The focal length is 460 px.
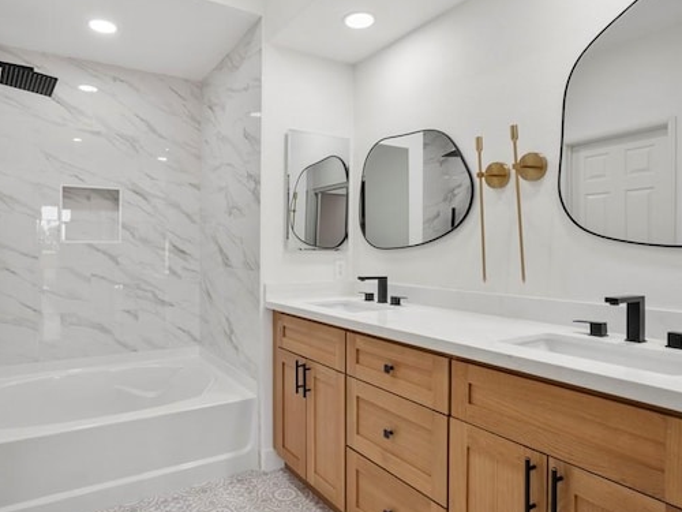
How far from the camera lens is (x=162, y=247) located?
3.35 metres

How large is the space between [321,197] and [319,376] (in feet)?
3.63

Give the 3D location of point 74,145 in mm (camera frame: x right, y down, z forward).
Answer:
(-1808, -748, 3009)

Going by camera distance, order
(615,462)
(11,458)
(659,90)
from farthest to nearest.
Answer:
1. (11,458)
2. (659,90)
3. (615,462)

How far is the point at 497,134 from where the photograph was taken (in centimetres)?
205

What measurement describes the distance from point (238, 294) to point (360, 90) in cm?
146

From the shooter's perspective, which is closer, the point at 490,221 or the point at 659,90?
the point at 659,90

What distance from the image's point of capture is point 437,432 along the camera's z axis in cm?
150

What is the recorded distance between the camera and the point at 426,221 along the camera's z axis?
7.89 ft

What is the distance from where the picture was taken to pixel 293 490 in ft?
7.63

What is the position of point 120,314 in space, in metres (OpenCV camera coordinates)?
(-1.57, 0.42, 3.18)

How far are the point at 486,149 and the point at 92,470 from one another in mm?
2341

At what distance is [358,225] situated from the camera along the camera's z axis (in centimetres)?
284

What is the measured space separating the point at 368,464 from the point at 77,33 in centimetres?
283

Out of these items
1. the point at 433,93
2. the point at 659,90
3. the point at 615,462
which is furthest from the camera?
the point at 433,93

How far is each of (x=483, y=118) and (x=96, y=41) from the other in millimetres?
2347

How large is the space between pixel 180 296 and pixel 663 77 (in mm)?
3054

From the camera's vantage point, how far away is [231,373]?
9.57ft

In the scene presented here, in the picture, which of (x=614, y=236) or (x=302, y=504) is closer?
(x=614, y=236)

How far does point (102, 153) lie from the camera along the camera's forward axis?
3.11 metres

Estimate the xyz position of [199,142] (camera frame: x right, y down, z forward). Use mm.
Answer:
(-1087, -868, 3472)

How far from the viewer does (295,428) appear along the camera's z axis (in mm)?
2334
